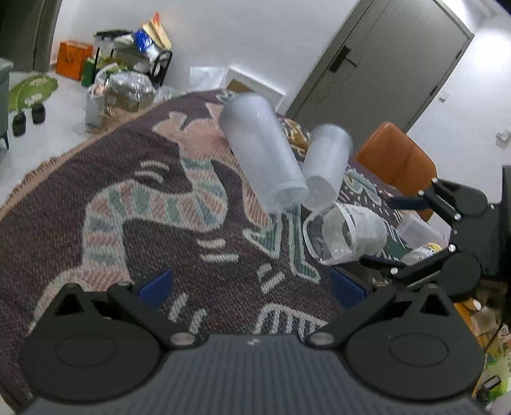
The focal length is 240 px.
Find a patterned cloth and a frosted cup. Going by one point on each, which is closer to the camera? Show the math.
Patterned cloth: at (156, 193), depth ≈ 21.9 cm
Frosted cup: at (252, 130), depth ≈ 27.4 cm
Comparison: 21.9 < 27.4
Closer to the camera: patterned cloth
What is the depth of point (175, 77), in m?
1.614
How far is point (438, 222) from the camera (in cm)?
100.0
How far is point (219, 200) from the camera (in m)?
0.251
